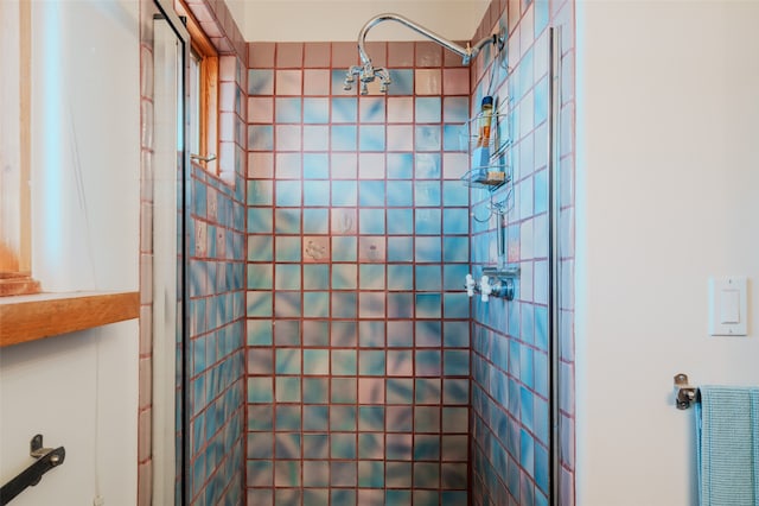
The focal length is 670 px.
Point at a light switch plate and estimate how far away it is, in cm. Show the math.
Pixel: (728, 307)
Edges: (727, 335), (728, 277)
Size in pixels = √((728 − 727)² + (335 − 277)²) = 58 px
True size ≈ 12.4 cm
Distance from the camera = focal length × true size / size in pixels = 670 × 12.4 / 58 = 143.2 cm
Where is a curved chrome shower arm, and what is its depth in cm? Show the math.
Pixel: (427, 33)
Edges: (358, 32), (499, 46)
Size in pixels = √((499 − 358)² + (46 − 32)²) = 142 px
True size ≈ 43.3 cm
Distance from the camera = focal length × true size / size in pixels = 670 × 43.3 / 142 = 204.3 cm
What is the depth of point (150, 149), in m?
1.570
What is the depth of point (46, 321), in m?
1.174
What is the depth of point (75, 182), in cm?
137.1
